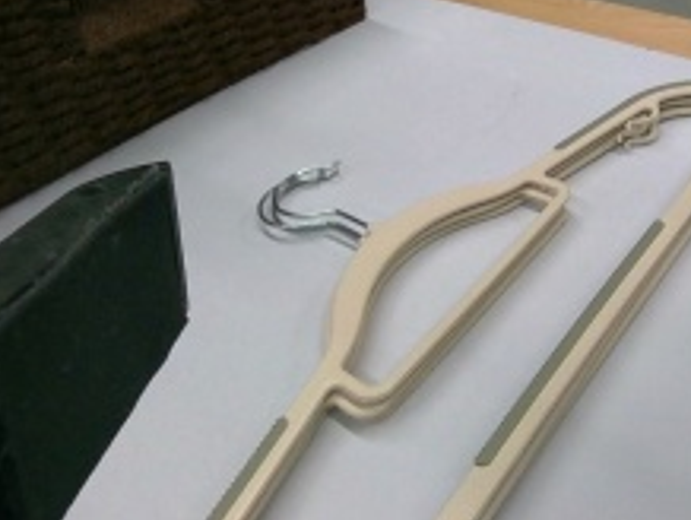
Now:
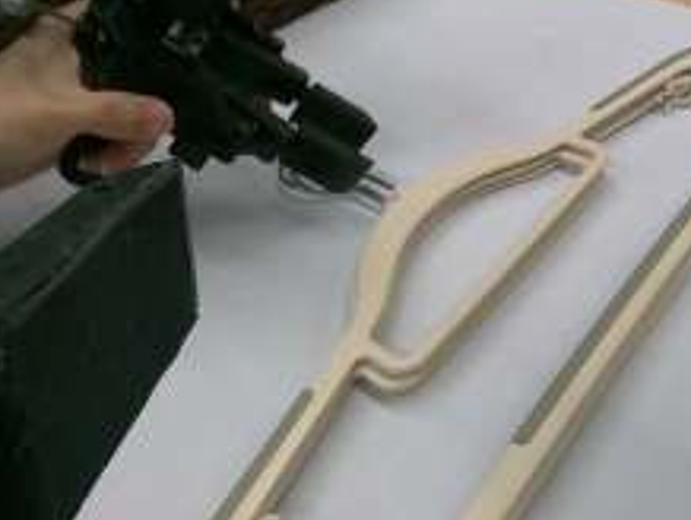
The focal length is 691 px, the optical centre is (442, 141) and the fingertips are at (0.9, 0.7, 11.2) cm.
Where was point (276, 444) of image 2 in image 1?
[252, 471]
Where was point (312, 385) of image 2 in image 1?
[287, 414]
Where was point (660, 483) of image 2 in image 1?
[614, 499]
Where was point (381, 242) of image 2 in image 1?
[356, 277]
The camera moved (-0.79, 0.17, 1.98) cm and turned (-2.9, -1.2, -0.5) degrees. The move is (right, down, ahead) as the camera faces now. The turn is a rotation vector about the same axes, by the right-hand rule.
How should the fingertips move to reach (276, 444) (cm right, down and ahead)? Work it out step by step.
Match in image 1: (252, 471)
Lens distortion: small
Corrected for the turn = (252, 471) rotated by (2.9, 1.2, 0.5) degrees = (269, 426)
Parallax in y = 426 - 444 = -18 px
Pixels from centre = 426 - 141 = 285 px
Depth = (focal length * move down - pixels from centre * move ahead) / parallax = (691 * 0.17 - 285 * 1.98) / (-18) = (117.47 - 564.3) / (-18) = -446.83 / (-18) = 24.8 cm
Right of the camera = (x - centre x) * depth / focal length = (276 - 442) * 24.8 / 691 = -6.0 cm
Down from the camera = (y - centre y) * depth / focal length = (444 - 141) * 24.8 / 691 = 10.9 cm
From the fingertips = (right, down, depth) - fingertips = (-6.0, 10.9, 24.8) - (0.9, 0.7, 11.2) = (-6.9, 10.2, 13.6) cm
Would closing now pinch that exact spot? no
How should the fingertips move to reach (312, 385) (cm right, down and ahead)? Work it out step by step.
Match in image 1: (287, 414)
Lens distortion: small
Corrected for the turn = (287, 414) rotated by (2.9, 1.2, 0.5) degrees = (303, 372)
Parallax in y = 372 - 385 = -13 px
Pixels from centre = 372 - 141 = 231 px
Depth = (focal length * move down - pixels from centre * move ahead) / parallax = (691 * 0.17 - 231 * 1.98) / (-13) = (117.47 - 457.38) / (-13) = -339.91 / (-13) = 26.1 cm
Right of the camera = (x - centre x) * depth / focal length = (312 - 442) * 26.1 / 691 = -4.9 cm
Down from the camera = (y - centre y) * depth / focal length = (385 - 141) * 26.1 / 691 = 9.2 cm
From the fingertips = (right, down, depth) - fingertips = (-4.9, 9.2, 26.1) - (0.9, 0.7, 11.2) = (-5.8, 8.5, 14.9) cm
Would closing now pinch that exact spot? no
